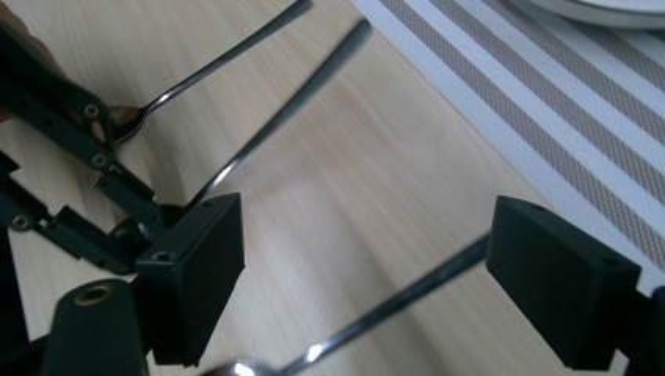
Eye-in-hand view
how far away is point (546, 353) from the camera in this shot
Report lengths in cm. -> 14.1 centimeters
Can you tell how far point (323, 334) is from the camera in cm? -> 16.0 centimeters
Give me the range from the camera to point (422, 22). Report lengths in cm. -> 20.9 centimeters
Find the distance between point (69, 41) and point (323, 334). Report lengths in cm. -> 29.0 centimeters
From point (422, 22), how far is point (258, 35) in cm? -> 10.8 centimeters
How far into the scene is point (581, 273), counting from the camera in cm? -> 6.5 centimeters
